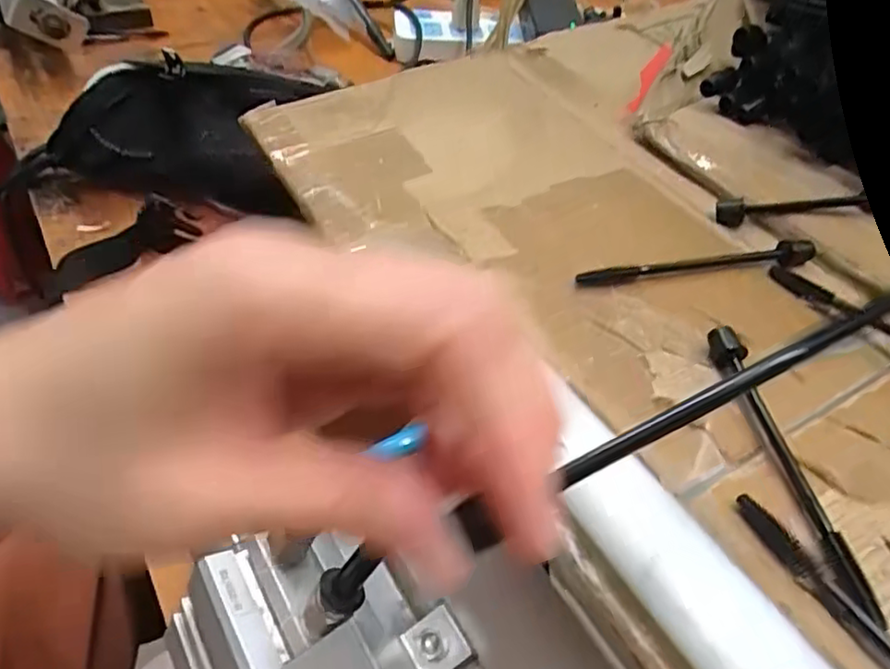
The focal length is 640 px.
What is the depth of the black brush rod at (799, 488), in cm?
19.5
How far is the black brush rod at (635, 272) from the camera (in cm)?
25.5
